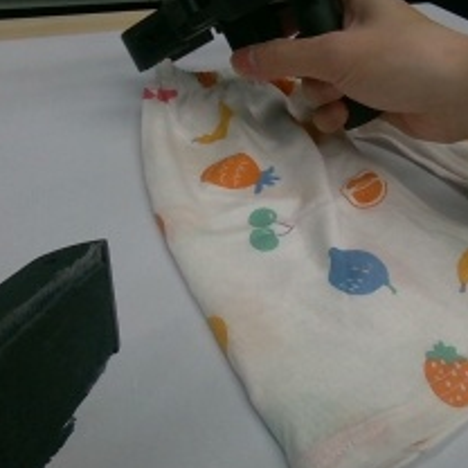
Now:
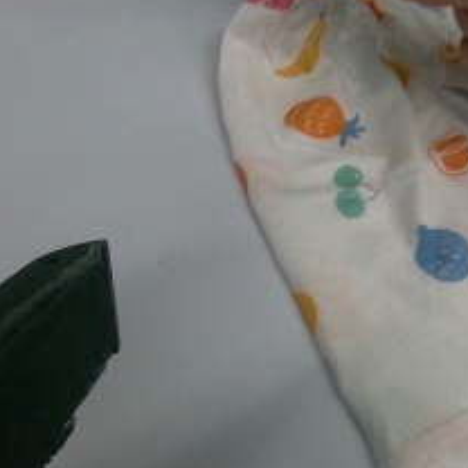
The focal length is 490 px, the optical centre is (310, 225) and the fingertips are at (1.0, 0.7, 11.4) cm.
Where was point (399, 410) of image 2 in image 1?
[311, 413]
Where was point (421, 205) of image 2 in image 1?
[332, 231]
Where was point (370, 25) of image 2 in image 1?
[277, 98]
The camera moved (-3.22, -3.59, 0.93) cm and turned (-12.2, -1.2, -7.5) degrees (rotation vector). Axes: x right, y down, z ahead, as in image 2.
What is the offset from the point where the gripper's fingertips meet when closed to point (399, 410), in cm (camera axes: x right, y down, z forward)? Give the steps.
Match in image 1: (311, 413)
Lens distortion: small
With the camera's turn undone = (311, 413) rotated by (12.2, 1.2, 7.5) degrees = (304, 300)
Parallax in y = 300 - 410 = -110 px
Pixels from centre = 300 - 225 = 75 px
Depth = (focal length × move down - pixels from centre × move ahead) / parallax = (490 × (-3.59) - 75 × 0.93) / (-110) = (-1759.1 - 69.75) / (-110) = -1828.85 / (-110) = 16.6 cm
Right of the camera = (x - centre x) × depth / focal length = (399 - 310) × 16.6 / 490 = 3.0 cm
Down from the camera = (y - centre y) × depth / focal length = (410 - 225) × 16.6 / 490 = 6.3 cm
Offset = (right, down, depth) - fingertips = (3.0, 6.3, 16.6) - (1.0, 0.7, 11.4) = (2.0, 5.6, 5.2) cm
If I closed now, would that point be between the fingertips? no
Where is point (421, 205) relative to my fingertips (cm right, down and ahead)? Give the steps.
Match in image 1: (332, 231)
Lens distortion: small
With the camera's turn undone = (332, 231) rotated by (12.2, 1.2, 7.5) degrees = (349, 129)
Parallax in y = 129 - 205 = -76 px
Pixels from centre = 129 - 225 = -96 px
Depth = (focal length × move down - pixels from centre × move ahead) / parallax = (490 × (-3.59) - (-96) × 0.93) / (-76) = (-1759.1 - (-89.28)) / (-76) = -1669.82 / (-76) = 22.0 cm
Right of the camera = (x - centre x) × depth / focal length = (421 - 310) × 22.0 / 490 = 5.0 cm
Down from the camera = (y - centre y) × depth / focal length = (205 - 225) × 22.0 / 490 = -0.9 cm
Offset = (right, down, depth) - fingertips = (5.0, -0.9, 22.0) - (1.0, 0.7, 11.4) = (4.0, -1.6, 10.6) cm
If I closed now, would that point be between the fingertips? no
